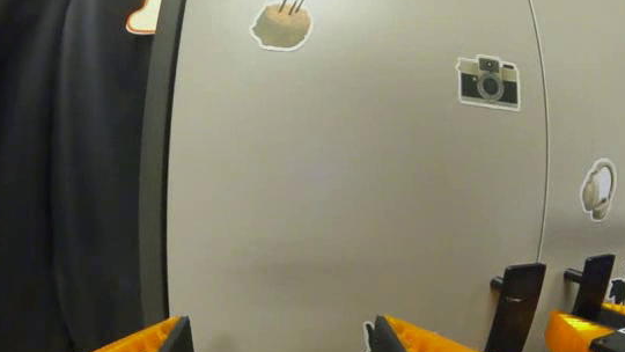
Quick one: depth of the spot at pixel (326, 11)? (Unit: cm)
20.9 cm.
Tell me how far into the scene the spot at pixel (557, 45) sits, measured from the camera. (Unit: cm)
21.7 cm.
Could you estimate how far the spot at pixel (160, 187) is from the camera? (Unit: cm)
20.2 cm.
